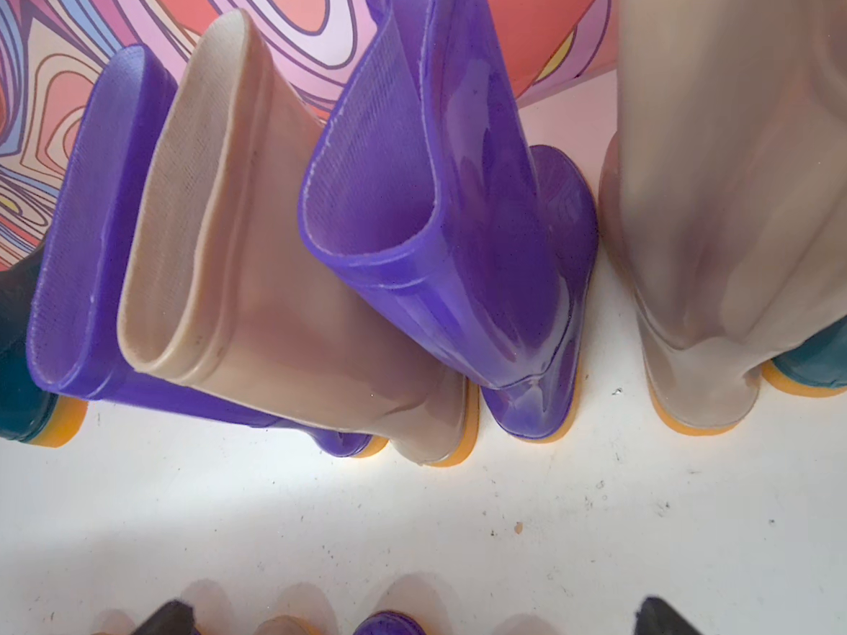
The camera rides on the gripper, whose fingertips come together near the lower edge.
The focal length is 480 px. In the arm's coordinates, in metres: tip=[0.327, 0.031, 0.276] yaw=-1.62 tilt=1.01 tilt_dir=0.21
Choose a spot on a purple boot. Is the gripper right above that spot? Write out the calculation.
Purple boot: pixel (451, 221)
Spot straight below the gripper: (569, 632)
Gap right in the picture ≈ 0.012 m (measured parallel to the ground, though from here the point appears left of the landing spot)
Gap up in the picture ≈ 0.090 m
Picture right, in the arm's axes = (cos(yaw), sin(yaw)) = (cos(-1.62), sin(-1.62)) = (-0.049, -0.999)
Picture up, in the arm's axes = (-sin(yaw), cos(yaw)) = (0.999, -0.049)
Move = gap right × picture right + gap up × picture up = 0.012 × (-0.049, -0.999) + 0.090 × (0.999, -0.049) = (0.089, -0.016) m
Goal = tip + move = (0.327, 0.031) + (0.089, -0.016) = (0.416, 0.015) m
Distance to move = √(0.089² + (-0.016)²) = 0.090 m
Lined up (within 0.02 m)? 0.090 ≥ 0.02, so no
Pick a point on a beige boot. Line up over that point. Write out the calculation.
Beige boot: pixel (240, 320)
Spot straight below the gripper: (569, 632)
Gap right in the picture ≈ -0.074 m
Gap up in the picture ≈ 0.090 m
Picture right, in the arm's axes = (cos(yaw), sin(yaw)) = (cos(-1.62), sin(-1.62)) = (-0.049, -0.999)
Picture up, in the arm's axes = (-sin(yaw), cos(yaw)) = (0.999, -0.049)
Move = gap right × picture right + gap up × picture up = -0.074 × (-0.049, -0.999) + 0.090 × (0.999, -0.049) = (0.094, 0.070) m
Goal = tip + move = (0.327, 0.031) + (0.094, 0.070) = (0.421, 0.101) m
Distance to move = √(0.094² + 0.070²) = 0.117 m
Lined up already (within 0.02 m)? 0.117 ≥ 0.02, so no
